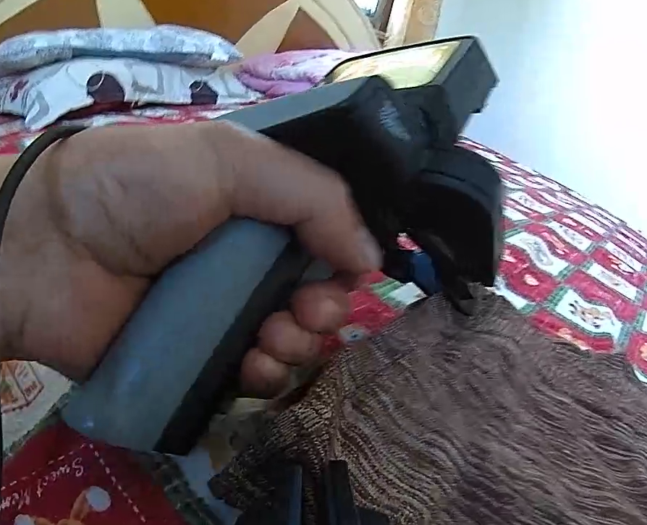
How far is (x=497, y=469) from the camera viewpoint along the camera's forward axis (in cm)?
15.7

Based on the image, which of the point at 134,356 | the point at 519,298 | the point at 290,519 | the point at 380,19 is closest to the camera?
the point at 290,519

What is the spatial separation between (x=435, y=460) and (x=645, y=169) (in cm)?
216.8

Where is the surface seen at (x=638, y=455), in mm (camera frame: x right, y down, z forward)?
(169, 90, 175)

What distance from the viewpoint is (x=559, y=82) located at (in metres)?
1.834

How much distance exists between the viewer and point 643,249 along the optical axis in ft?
2.618

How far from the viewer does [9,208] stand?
0.099 meters

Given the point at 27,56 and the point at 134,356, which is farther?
the point at 27,56

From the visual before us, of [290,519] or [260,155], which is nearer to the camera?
[290,519]

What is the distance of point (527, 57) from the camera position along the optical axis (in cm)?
189.9

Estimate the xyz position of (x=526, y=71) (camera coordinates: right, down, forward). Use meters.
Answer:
(0.996, -1.006, 1.921)

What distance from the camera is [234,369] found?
132 millimetres

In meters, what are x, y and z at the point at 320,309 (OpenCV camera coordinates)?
(-0.001, 0.016, 0.148)

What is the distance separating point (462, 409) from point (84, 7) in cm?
113.7

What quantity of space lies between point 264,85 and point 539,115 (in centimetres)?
144.6

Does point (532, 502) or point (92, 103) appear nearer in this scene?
point (532, 502)

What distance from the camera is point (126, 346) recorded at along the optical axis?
0.115m

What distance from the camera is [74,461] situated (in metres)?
0.123

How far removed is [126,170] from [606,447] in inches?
9.51

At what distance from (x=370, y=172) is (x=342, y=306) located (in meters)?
0.049

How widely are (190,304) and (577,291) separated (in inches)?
16.64

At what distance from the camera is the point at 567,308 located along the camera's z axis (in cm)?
36.7

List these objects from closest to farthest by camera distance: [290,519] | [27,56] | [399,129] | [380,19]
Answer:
[290,519]
[399,129]
[27,56]
[380,19]
